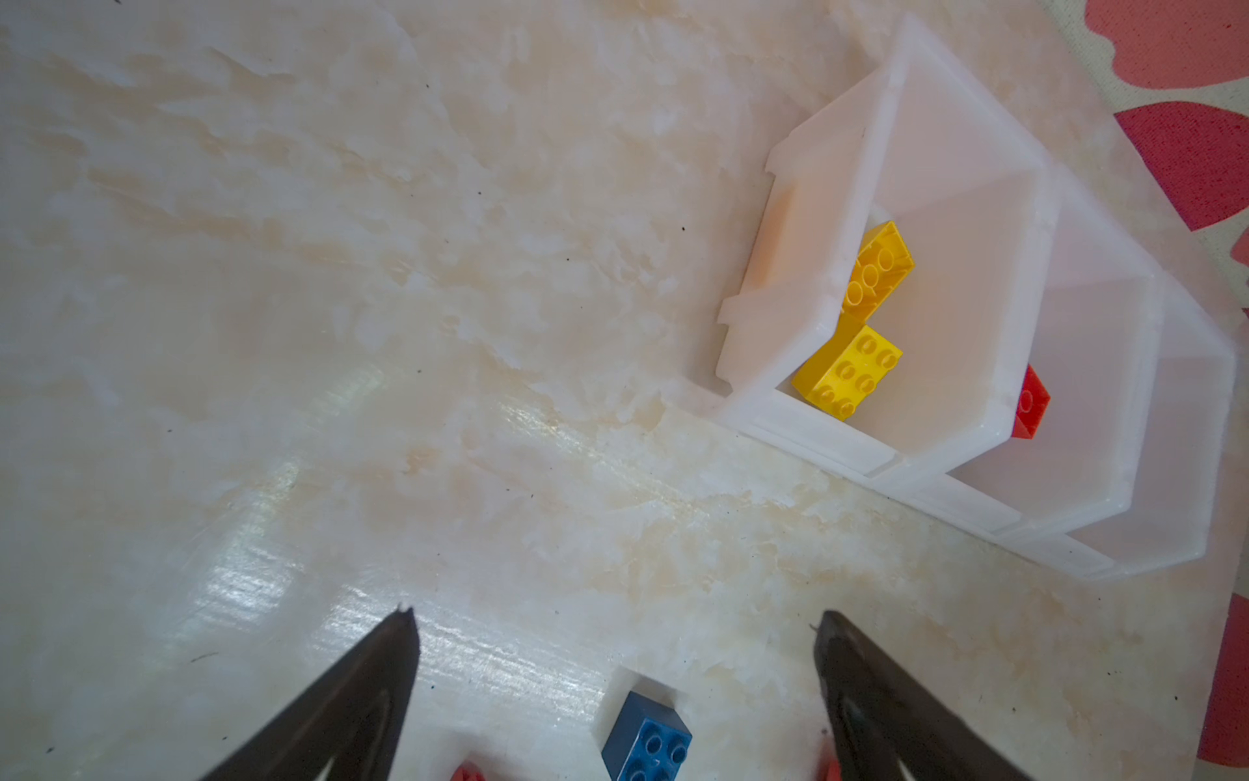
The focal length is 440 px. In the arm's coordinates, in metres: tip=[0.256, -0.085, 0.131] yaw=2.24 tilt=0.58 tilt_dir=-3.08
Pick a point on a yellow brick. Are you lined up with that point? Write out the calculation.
Yellow brick: at (843, 372)
Going straight down, the gripper lands at: (520, 498)
Gap right in the image ≈ 0.170 m
Gap up in the image ≈ 0.057 m
Image right, in the arm's axes = (cos(yaw), sin(yaw)) = (cos(2.24), sin(2.24)) = (-0.620, 0.784)
Image up, in the arm's axes = (-sin(yaw), cos(yaw)) = (-0.784, -0.620)
Move = gap right * image right + gap up * image up = 0.170 * (-0.620, 0.784) + 0.057 * (-0.784, -0.620) = (-0.150, 0.098) m
Target = tip + move = (0.256, -0.085) + (-0.150, 0.098) = (0.106, 0.013) m
Length of the move = sqrt((-0.150)^2 + 0.098^2) = 0.179 m
Lined up (within 0.02 m)? 0.179 >= 0.02, so no
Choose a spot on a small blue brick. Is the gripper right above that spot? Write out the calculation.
Small blue brick: at (648, 744)
Going straight down, the gripper lands at: (520, 498)
Gap right in the image ≈ 0.060 m
Gap up in the image ≈ -0.113 m
Image right, in the arm's axes = (cos(yaw), sin(yaw)) = (cos(2.24), sin(2.24)) = (-0.620, 0.784)
Image up, in the arm's axes = (-sin(yaw), cos(yaw)) = (-0.784, -0.620)
Move = gap right * image right + gap up * image up = 0.060 * (-0.620, 0.784) + (-0.113) * (-0.784, -0.620) = (0.051, 0.117) m
Target = tip + move = (0.256, -0.085) + (0.051, 0.117) = (0.307, 0.032) m
Length of the move = sqrt(0.051^2 + 0.117^2) = 0.128 m
Lined up (within 0.02 m)? 0.128 >= 0.02, so no
